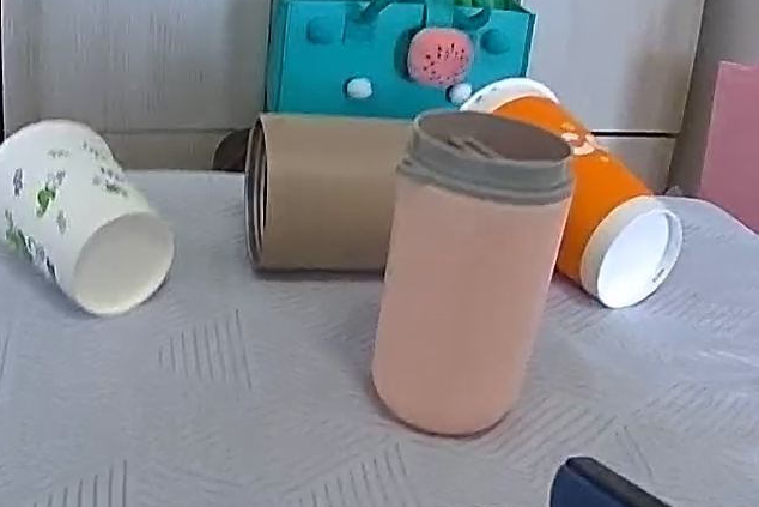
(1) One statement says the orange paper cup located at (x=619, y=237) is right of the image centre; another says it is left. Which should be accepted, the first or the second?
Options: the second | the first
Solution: the first
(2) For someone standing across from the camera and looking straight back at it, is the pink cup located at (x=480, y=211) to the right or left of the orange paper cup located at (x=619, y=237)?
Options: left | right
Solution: right
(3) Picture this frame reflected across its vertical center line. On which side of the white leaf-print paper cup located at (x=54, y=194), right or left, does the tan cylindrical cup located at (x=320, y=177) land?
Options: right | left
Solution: left
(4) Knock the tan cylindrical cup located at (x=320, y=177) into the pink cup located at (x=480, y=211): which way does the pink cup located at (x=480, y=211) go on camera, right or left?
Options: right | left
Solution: right
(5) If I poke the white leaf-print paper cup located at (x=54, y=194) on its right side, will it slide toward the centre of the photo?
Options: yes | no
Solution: no
